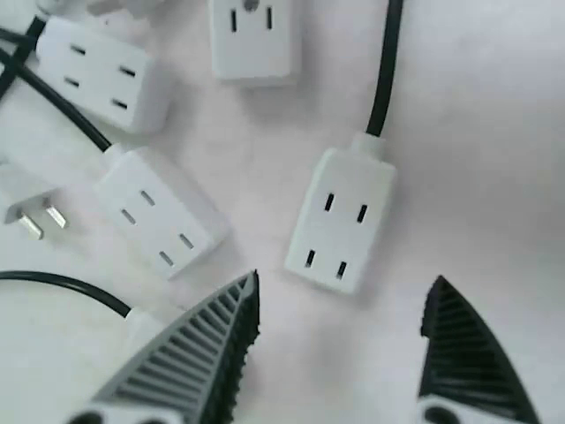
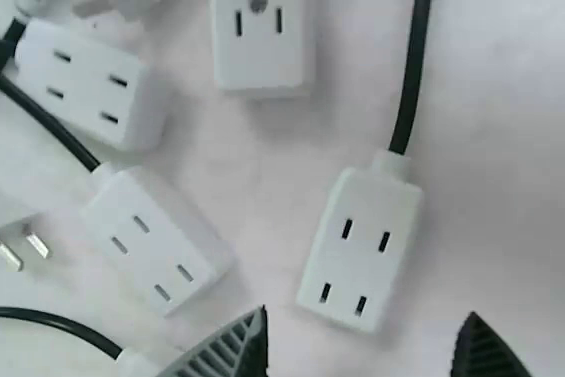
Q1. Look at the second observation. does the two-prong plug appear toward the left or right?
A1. left

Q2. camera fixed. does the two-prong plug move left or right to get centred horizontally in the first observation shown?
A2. right

